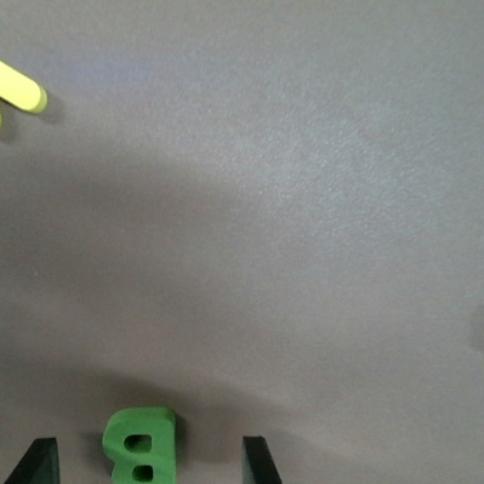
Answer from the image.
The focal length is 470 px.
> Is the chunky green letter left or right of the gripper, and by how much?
4 mm left
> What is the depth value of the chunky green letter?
165 mm
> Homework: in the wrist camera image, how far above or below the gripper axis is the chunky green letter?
6 mm up
